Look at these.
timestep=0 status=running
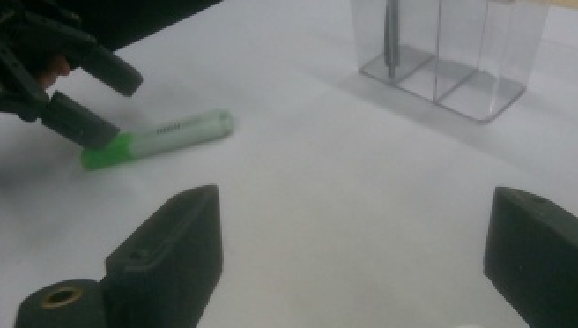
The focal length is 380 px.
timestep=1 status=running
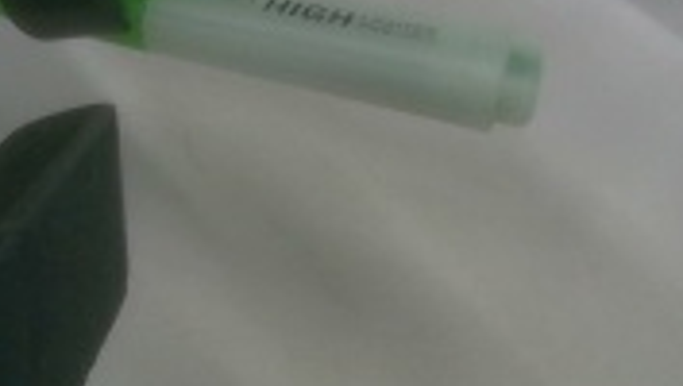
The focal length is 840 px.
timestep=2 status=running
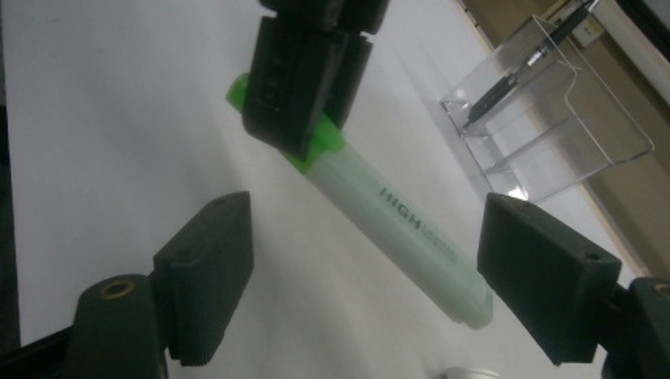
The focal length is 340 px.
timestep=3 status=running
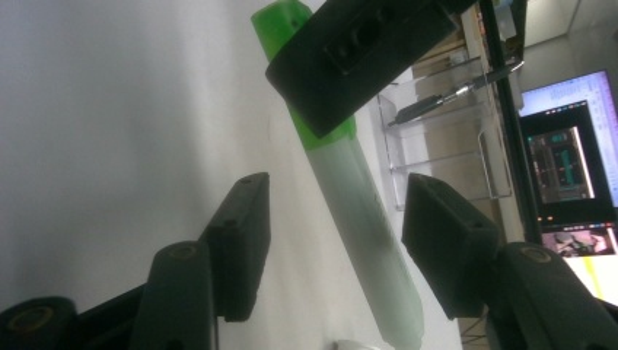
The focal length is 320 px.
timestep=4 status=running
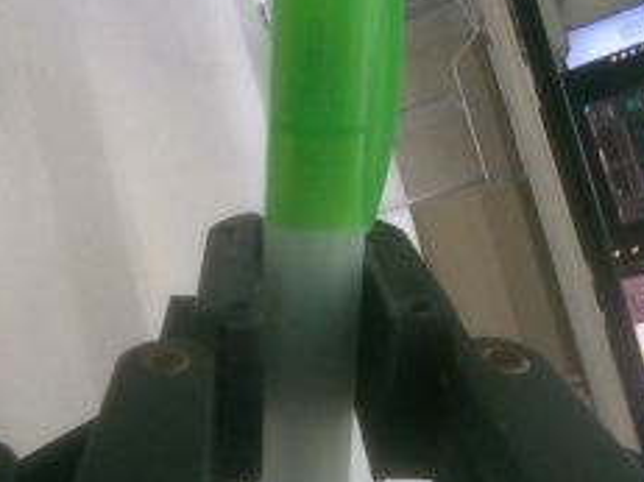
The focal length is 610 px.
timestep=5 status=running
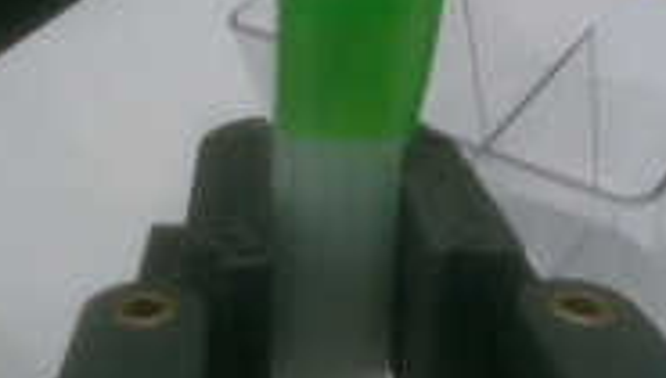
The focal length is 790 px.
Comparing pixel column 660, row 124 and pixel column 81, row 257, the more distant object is pixel column 81, row 257.
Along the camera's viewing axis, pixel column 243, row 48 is 23 cm out.
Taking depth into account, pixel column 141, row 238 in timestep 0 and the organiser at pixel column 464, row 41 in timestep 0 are 23 cm apart.
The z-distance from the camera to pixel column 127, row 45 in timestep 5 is 43 cm.
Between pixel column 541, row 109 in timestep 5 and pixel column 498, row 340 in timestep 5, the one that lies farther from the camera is pixel column 541, row 109 in timestep 5.
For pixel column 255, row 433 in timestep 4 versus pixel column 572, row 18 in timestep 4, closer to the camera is pixel column 255, row 433 in timestep 4.
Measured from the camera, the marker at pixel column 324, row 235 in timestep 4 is 8 cm away.
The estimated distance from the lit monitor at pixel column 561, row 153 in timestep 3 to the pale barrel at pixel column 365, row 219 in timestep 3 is 174 cm.
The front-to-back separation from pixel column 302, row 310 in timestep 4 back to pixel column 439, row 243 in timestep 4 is 159 cm.
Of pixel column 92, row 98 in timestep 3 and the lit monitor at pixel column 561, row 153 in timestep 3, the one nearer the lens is pixel column 92, row 98 in timestep 3.
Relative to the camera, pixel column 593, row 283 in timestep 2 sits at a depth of 7 cm.
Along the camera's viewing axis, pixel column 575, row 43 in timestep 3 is 318 cm out.
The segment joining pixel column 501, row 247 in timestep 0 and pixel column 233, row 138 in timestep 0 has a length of 25 cm.
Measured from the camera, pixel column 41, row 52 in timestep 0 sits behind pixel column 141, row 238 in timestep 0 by 21 cm.
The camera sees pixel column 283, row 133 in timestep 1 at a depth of 24 cm.
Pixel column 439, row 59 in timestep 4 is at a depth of 28 cm.
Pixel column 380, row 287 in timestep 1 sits 21 cm from the camera.
